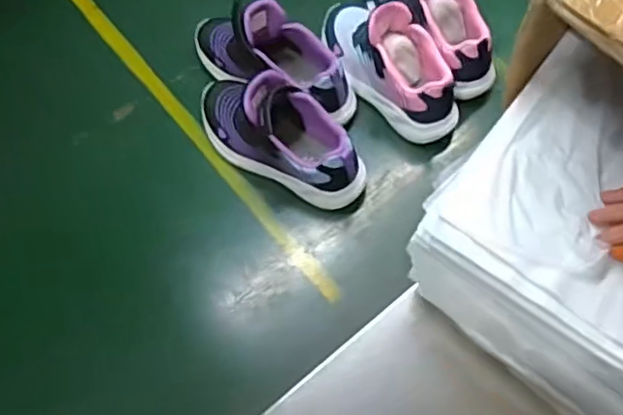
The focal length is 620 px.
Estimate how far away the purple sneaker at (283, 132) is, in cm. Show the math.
Edges: (208, 84), (359, 196)
True size across the line of sight ≈ 20.0 cm
Apparent size = √((359 − 208)² + (196 − 84)²) = 188 px
Depth = focal length × true size / apparent size = 620 × 20.0 / 188 = 66.0 cm
